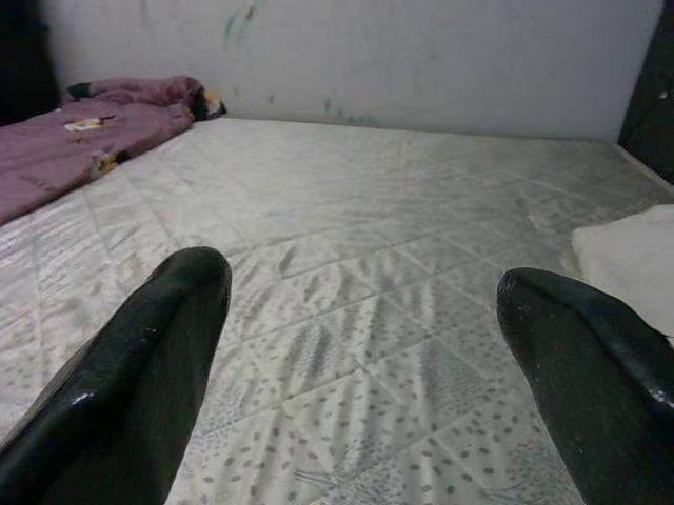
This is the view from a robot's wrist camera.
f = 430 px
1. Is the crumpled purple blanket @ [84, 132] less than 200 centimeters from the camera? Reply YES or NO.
YES
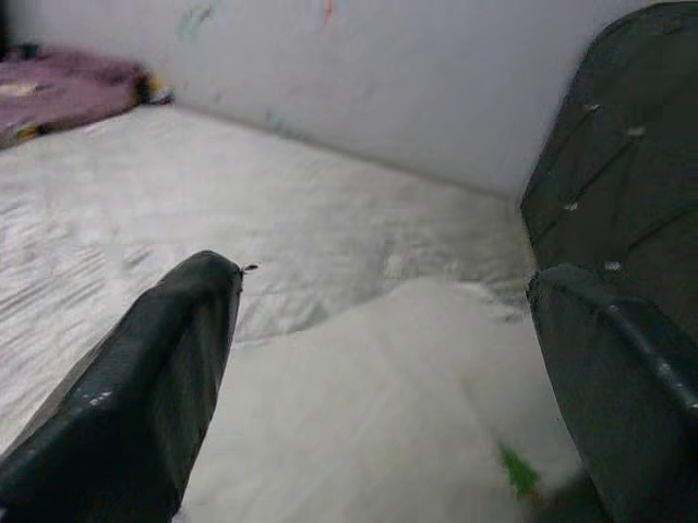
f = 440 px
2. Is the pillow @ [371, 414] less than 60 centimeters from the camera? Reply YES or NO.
YES
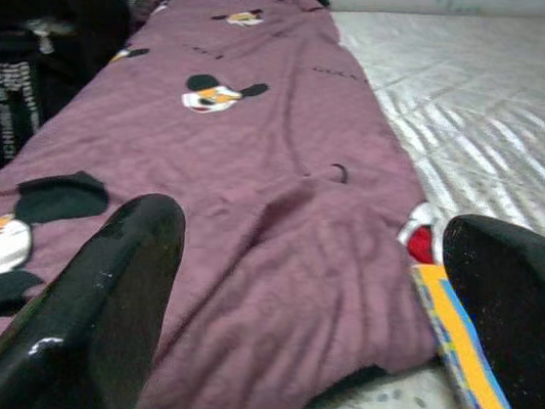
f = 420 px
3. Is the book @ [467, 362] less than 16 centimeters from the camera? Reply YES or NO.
NO
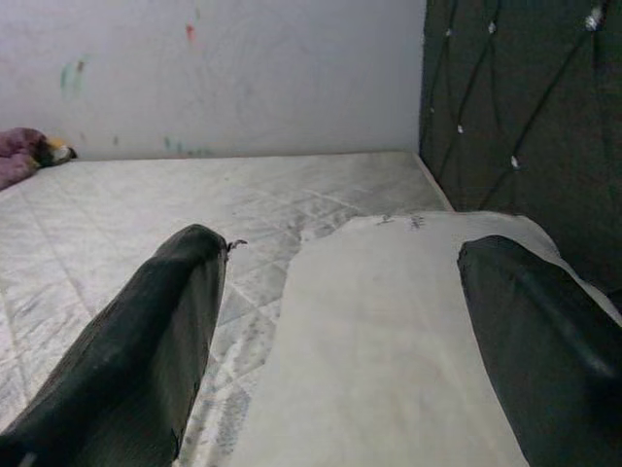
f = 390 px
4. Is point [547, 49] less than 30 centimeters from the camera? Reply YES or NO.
NO
